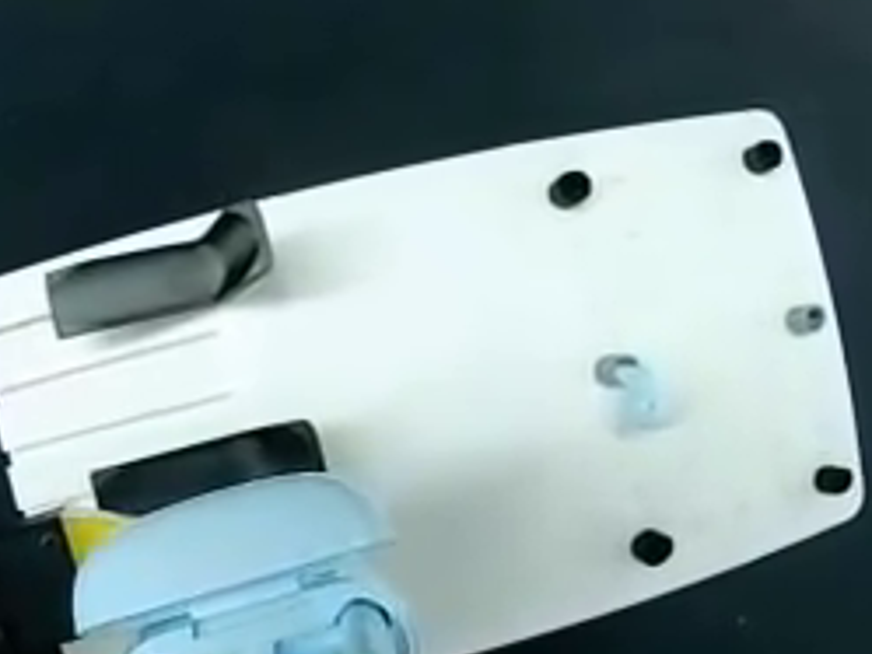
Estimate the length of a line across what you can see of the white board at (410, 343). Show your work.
Real span ≈ 15.8 cm
Edges: (372, 175), (479, 649)
Span in the image = sqrt((479 - 372)^2 + (649 - 175)^2) = 486 px
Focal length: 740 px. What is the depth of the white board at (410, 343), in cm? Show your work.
Distance = focal length * real span / span in the image = 740 * 15.8 / 486 = 24.1 cm
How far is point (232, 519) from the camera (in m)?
0.10
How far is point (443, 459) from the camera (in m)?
0.23
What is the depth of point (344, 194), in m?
0.23
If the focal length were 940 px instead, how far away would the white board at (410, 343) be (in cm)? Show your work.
Distance = focal length * real span / span in the image = 940 * 15.8 / 486 = 30.6 cm
